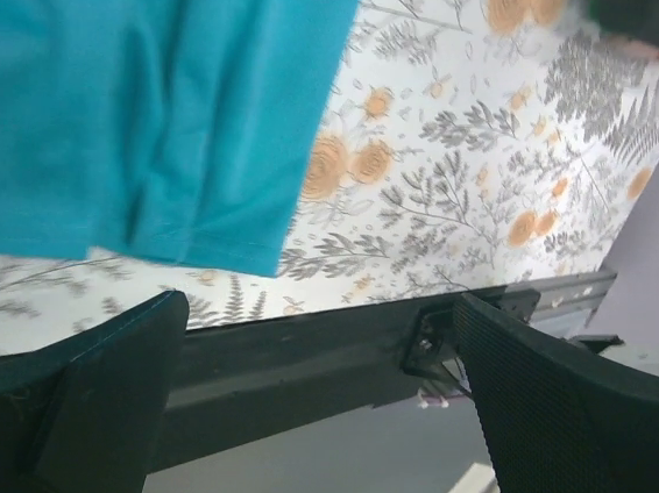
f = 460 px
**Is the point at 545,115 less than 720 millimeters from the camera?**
Yes

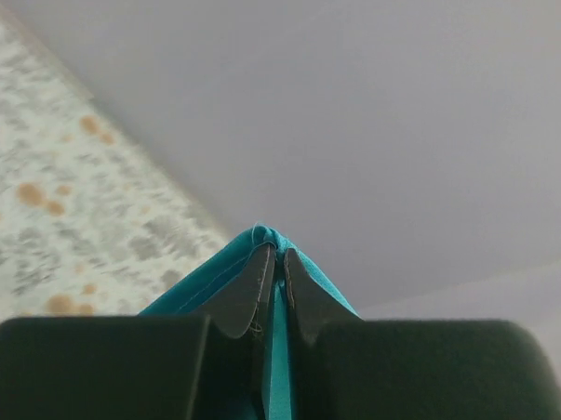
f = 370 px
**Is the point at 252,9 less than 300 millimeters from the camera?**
No

